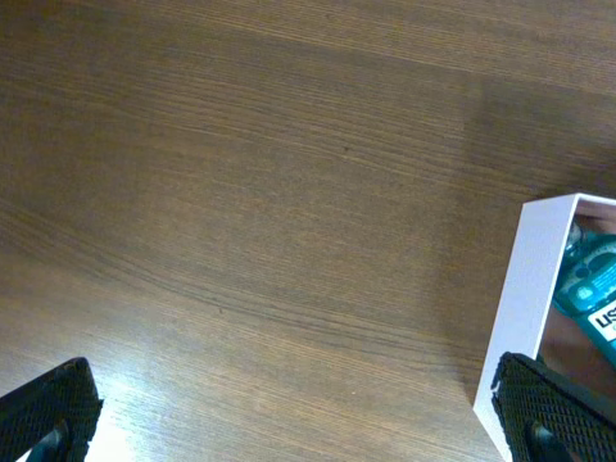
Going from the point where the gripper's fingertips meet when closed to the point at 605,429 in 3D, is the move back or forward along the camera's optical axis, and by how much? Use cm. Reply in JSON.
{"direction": "back", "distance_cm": 3.2}

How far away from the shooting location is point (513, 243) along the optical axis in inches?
14.55

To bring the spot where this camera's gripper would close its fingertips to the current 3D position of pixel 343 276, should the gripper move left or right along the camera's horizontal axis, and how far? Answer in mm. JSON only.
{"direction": "right", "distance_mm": 35}

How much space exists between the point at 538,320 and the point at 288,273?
0.210m

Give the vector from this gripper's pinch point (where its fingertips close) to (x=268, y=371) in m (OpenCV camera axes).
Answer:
(-0.035, 0.101, 0.303)

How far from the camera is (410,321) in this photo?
38.0 centimetres

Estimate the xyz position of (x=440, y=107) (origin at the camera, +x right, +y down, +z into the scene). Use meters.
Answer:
(0.121, -0.113, 0.381)

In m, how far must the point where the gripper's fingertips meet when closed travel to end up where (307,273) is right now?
0.300

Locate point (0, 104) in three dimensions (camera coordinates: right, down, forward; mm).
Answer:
(-336, -138, 446)

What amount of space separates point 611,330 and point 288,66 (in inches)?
14.08

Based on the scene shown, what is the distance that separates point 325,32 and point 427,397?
0.353 metres

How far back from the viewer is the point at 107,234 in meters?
0.425

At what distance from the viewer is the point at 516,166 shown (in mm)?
371

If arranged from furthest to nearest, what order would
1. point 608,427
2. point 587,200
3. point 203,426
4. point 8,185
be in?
1. point 8,185
2. point 203,426
3. point 587,200
4. point 608,427

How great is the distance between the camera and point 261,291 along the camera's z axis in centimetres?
40.1

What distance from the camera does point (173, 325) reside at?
0.412 meters

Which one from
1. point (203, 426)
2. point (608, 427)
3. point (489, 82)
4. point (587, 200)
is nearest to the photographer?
point (608, 427)

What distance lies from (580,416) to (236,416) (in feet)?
1.255

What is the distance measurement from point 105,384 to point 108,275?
4.41 inches

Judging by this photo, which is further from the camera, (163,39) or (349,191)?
(163,39)

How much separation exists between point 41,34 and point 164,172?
212mm

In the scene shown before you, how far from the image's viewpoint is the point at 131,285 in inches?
16.52

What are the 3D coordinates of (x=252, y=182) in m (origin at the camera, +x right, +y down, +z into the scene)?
(-0.054, -0.047, 0.404)

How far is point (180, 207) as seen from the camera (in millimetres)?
414

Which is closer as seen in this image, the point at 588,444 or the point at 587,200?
the point at 588,444

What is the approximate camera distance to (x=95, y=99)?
0.430 meters

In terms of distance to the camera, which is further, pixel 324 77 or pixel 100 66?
pixel 100 66
